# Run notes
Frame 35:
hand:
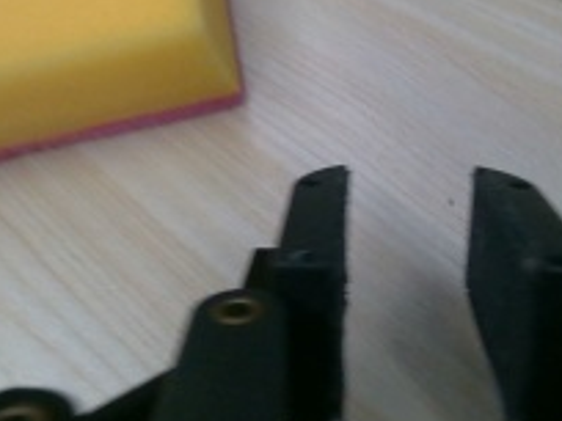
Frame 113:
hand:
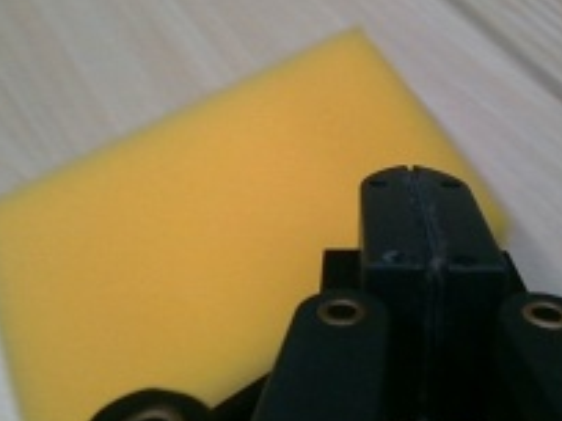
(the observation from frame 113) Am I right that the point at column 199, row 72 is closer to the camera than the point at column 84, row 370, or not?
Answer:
No.
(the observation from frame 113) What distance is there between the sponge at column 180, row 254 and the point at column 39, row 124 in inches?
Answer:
Best guess: 2.9 inches.
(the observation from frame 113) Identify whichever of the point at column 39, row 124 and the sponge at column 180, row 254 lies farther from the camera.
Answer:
The point at column 39, row 124 is farther.
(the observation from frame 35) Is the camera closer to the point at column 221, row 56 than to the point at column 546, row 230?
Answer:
No.
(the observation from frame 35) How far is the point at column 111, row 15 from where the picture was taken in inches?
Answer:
Looks like 5.1 inches.
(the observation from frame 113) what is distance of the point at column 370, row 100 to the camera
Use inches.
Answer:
About 7.0 inches from the camera.
